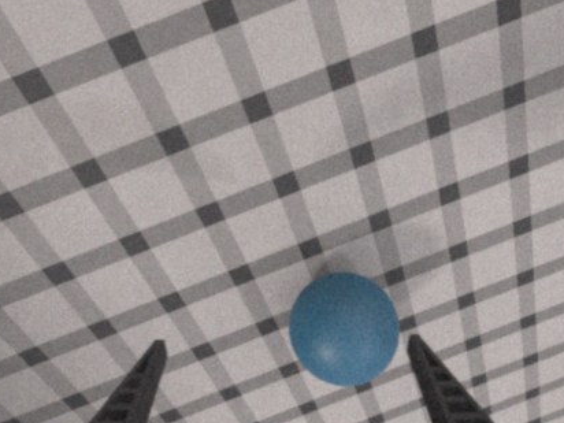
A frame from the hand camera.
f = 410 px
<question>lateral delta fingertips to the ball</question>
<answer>3.0 centimetres right.</answer>
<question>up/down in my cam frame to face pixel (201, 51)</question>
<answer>Up.</answer>
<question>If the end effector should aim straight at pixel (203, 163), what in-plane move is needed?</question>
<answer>4.4 centimetres left, then 3.6 centimetres up.</answer>
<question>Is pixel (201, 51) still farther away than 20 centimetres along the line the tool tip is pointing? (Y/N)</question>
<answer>N.</answer>
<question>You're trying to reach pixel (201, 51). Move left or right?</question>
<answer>Left.</answer>
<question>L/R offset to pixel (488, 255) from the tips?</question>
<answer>14.0 centimetres right.</answer>
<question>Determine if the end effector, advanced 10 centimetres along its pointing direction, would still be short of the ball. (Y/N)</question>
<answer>N.</answer>
